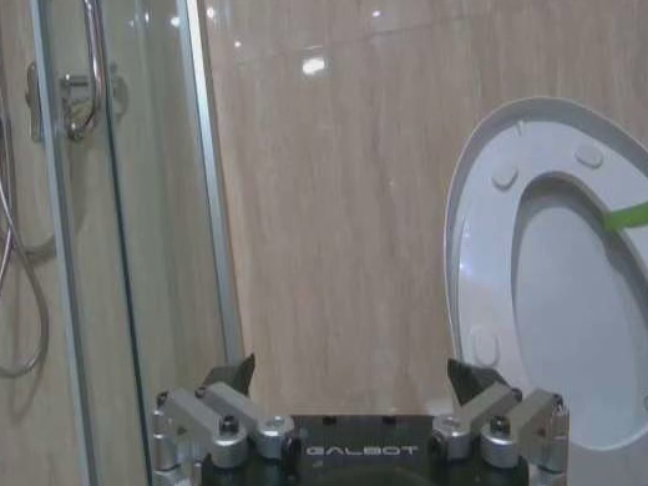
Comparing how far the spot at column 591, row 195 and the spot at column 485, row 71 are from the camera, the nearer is the spot at column 591, row 195.
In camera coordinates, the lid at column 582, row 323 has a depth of 61.5 cm.
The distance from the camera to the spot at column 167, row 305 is 65.9 cm.
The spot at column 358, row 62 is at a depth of 92.6 cm.
